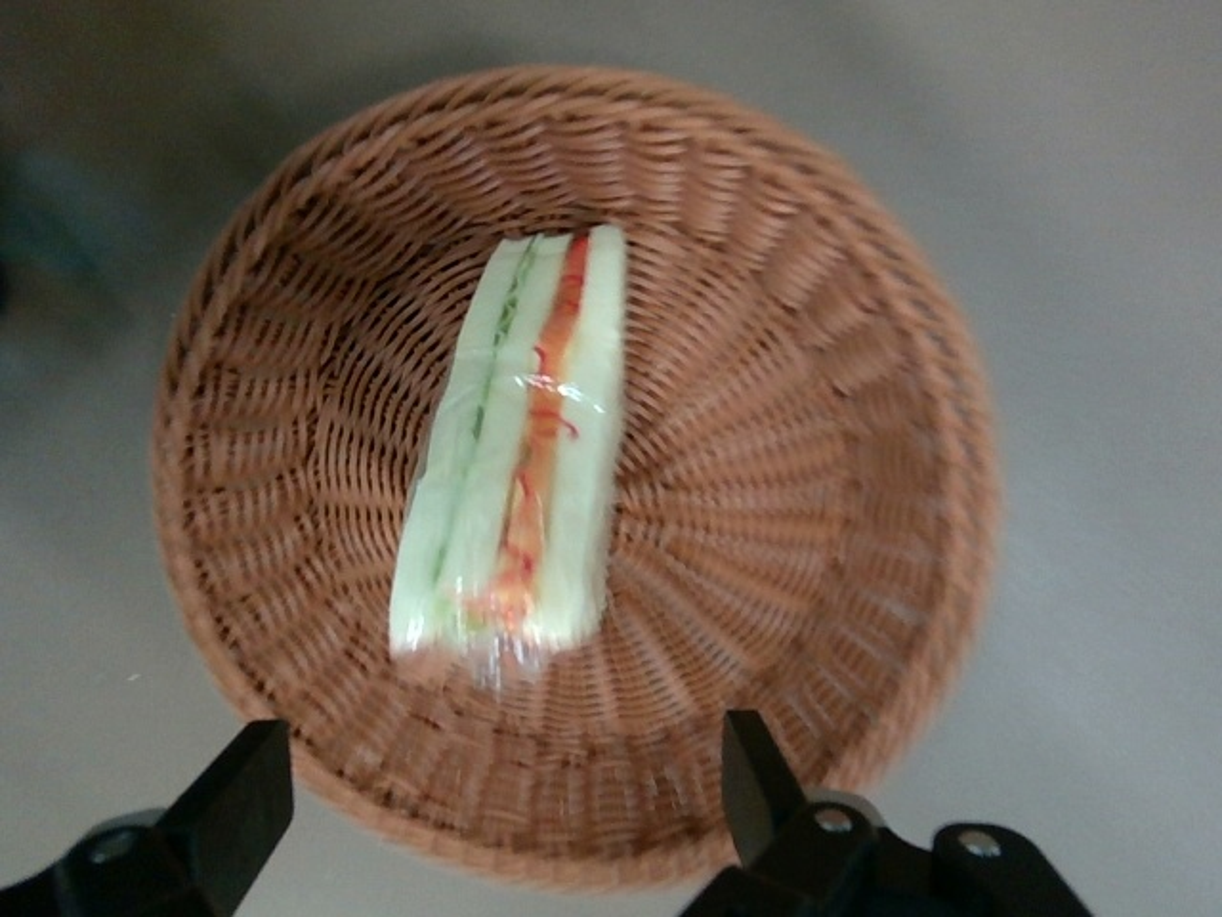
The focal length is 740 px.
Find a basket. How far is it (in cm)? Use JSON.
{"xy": [808, 476], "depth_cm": 28.3}
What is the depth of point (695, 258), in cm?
26.5
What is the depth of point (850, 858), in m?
0.097
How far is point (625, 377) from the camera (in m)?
0.281
